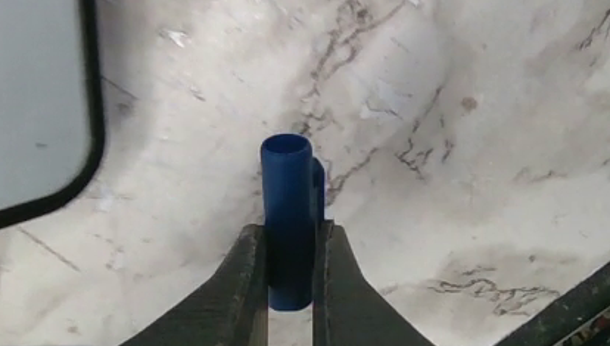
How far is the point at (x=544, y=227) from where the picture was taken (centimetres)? 20.1 centimeters from the camera.
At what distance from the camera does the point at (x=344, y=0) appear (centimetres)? Approximately 18.6 centimeters.
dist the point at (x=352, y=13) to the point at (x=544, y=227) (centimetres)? Straight line: 9.1 centimeters.
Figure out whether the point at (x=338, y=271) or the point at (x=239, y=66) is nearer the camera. The point at (x=338, y=271) is closer.
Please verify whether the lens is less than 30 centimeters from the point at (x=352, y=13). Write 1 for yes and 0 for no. 1
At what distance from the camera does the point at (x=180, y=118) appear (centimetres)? Approximately 20.8 centimeters.
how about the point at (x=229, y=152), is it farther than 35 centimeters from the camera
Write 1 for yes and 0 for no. 0
